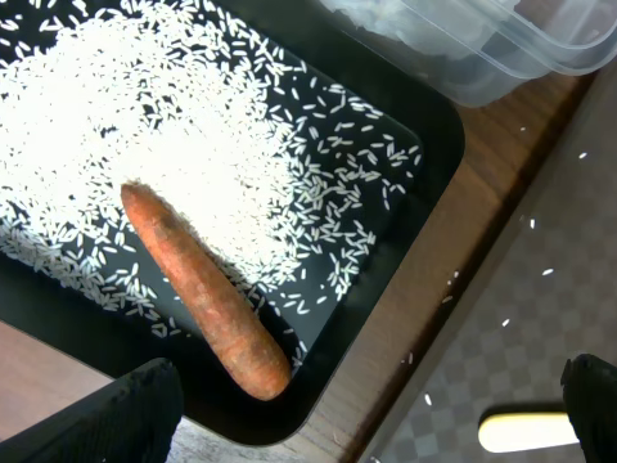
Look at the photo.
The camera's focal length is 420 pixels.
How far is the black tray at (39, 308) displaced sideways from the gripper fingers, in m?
0.157 m left.
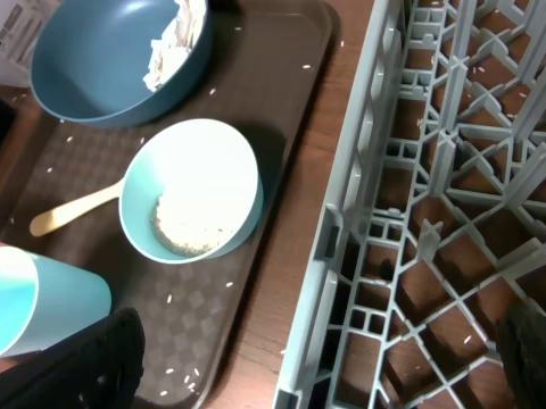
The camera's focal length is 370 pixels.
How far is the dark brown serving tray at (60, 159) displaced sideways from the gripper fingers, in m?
0.273 m left.
